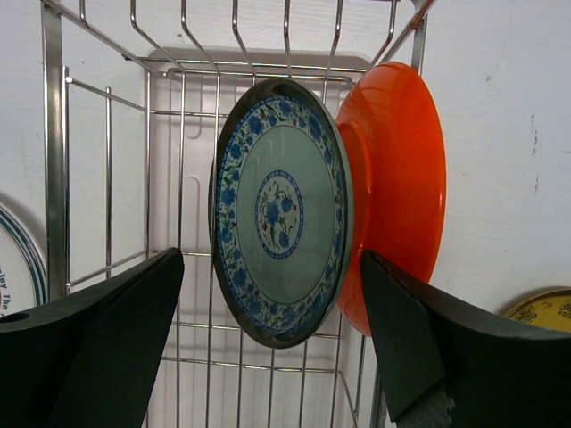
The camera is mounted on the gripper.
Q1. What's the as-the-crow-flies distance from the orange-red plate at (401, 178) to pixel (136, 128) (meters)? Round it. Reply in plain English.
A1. About 0.25 meters.

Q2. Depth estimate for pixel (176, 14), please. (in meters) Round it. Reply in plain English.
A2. Maybe 0.29 meters.

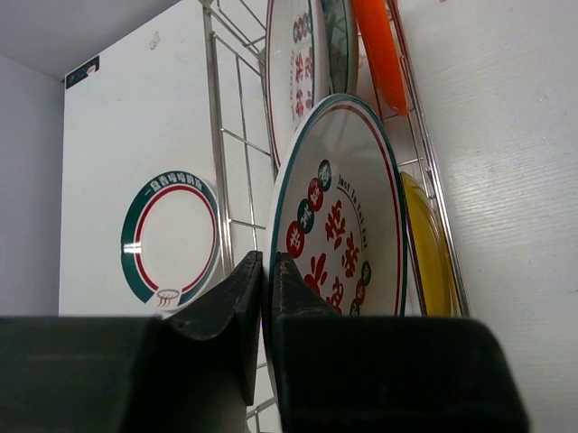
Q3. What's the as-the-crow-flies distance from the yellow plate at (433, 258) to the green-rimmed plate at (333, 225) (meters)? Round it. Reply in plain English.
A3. About 0.06 meters.

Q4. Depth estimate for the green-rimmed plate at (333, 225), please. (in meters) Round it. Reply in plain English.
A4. Maybe 0.21 meters.

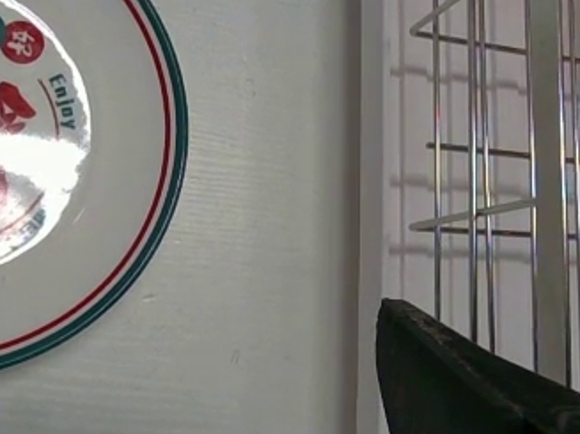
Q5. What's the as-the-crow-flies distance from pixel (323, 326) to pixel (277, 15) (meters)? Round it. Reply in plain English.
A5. About 0.15 meters.

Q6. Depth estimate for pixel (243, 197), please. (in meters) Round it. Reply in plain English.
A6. Maybe 0.33 meters.

